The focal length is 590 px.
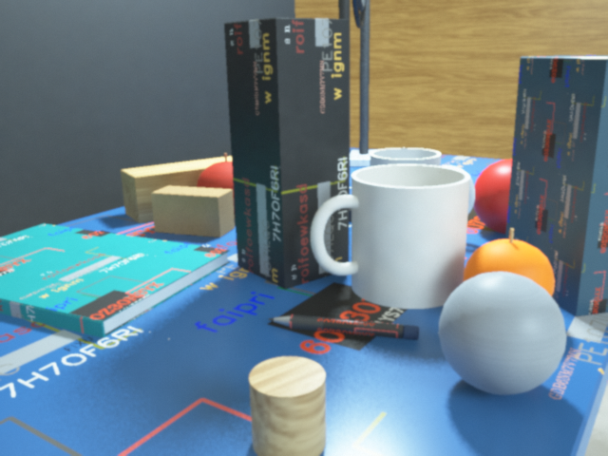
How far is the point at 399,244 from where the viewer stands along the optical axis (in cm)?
43.0

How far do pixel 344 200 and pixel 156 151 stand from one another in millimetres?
573

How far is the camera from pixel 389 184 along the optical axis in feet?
1.65

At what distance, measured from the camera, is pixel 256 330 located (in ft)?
1.36

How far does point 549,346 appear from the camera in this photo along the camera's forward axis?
0.30 meters

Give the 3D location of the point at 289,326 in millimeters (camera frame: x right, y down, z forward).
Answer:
(-10, 69, 414)

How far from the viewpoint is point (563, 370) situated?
0.35m

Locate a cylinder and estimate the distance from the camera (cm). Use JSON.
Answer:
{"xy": [288, 407], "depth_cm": 26.9}

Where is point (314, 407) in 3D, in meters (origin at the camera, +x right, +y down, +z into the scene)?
(0.005, 0.084, 0.275)

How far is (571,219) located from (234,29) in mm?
293

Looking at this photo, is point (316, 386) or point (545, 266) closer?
point (316, 386)

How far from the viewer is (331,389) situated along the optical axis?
1.113 feet

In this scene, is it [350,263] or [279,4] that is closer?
[350,263]

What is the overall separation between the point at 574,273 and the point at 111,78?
68.4cm

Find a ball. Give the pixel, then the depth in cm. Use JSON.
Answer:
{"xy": [502, 332], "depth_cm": 29.9}

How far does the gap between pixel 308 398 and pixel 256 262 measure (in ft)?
0.82

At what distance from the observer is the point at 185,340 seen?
402 mm

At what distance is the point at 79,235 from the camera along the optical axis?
1.973 ft

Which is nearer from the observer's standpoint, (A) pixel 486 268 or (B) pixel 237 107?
(A) pixel 486 268

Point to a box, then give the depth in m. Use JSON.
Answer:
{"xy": [563, 174], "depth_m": 0.422}
